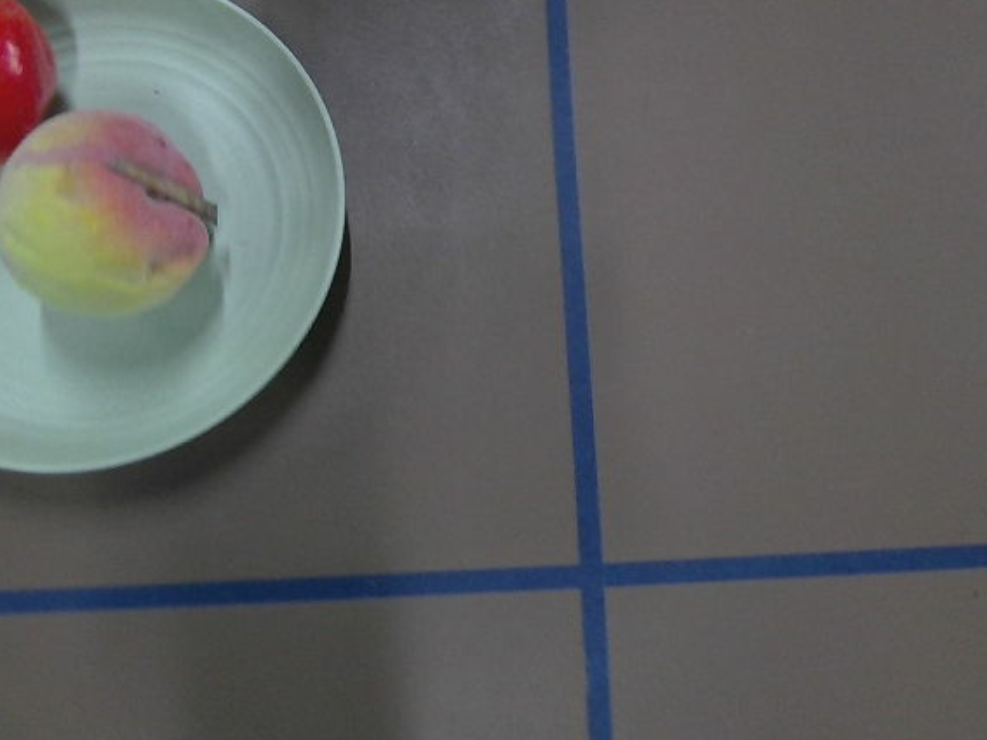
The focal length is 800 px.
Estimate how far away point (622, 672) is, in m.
0.334
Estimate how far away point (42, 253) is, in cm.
28.5
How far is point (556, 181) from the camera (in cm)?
36.6
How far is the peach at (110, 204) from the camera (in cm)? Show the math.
Actual size ≈ 7.7 cm
Opposite edges: (26, 289), (172, 143)
Apparent size = √((172 − 26)² + (289 − 143)²) = 206 px
Distance = focal length × actual size / apparent size = 800 × 7.7 / 206 = 29.9 cm
